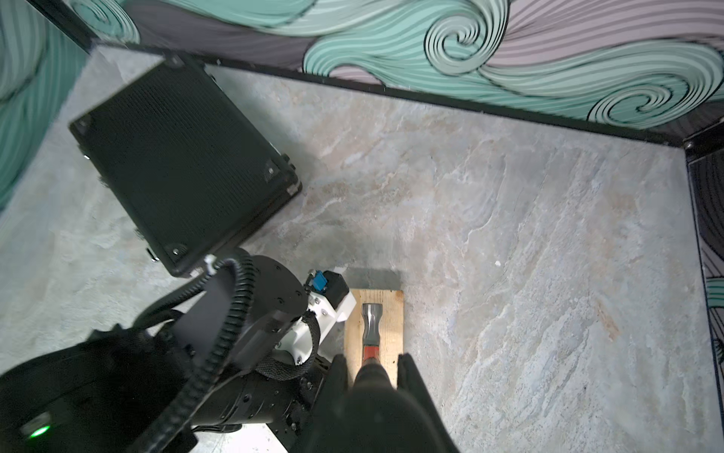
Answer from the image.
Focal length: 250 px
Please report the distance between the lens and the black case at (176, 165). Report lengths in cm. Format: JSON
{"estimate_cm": 37.2}
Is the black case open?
No, it is closed.
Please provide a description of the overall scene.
A robot arm with black and white parts and dark cables reaches in from the lower left, beside a closed black case with metal corners. Near the bottom centre, dark gripper fingers are positioned around a tool with a metal head and a red section, above a light wooden piece. The background includes panels with swirling teal and mauve patterns.
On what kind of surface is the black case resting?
A grey and beige stone-patterned surface.
